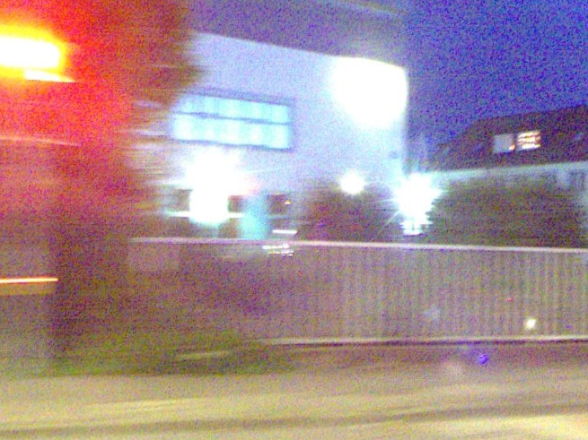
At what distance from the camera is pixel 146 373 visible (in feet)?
33.7

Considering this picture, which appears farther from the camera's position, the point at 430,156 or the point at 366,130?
the point at 430,156

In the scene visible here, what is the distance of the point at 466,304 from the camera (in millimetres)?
11593

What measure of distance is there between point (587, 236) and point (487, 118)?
2335 inches

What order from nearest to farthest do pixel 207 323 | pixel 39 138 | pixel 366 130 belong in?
pixel 39 138, pixel 207 323, pixel 366 130

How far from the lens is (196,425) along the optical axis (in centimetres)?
801

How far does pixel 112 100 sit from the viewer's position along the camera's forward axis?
14.4 metres

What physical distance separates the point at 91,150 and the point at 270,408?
23.0 feet

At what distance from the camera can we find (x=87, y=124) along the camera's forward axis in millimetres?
15132

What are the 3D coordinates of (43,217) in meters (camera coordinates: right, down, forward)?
(-2.75, -0.01, 10.58)

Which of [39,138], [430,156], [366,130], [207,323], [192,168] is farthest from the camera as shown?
[430,156]

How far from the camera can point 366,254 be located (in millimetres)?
12671

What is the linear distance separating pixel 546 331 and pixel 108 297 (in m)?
5.60

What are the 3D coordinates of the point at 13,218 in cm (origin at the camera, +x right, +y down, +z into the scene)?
(-292, 0, 1009)

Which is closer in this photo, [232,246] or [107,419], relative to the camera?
[107,419]

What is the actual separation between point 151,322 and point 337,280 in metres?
3.17

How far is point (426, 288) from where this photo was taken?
12.0 meters

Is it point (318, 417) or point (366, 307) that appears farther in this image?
point (366, 307)

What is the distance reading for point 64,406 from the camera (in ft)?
27.7

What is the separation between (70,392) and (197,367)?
167 centimetres

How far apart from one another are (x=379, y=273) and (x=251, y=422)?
5.47 m

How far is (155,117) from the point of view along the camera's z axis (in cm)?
2173

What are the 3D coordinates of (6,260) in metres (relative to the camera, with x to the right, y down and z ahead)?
(-3.12, 0.45, 10.51)
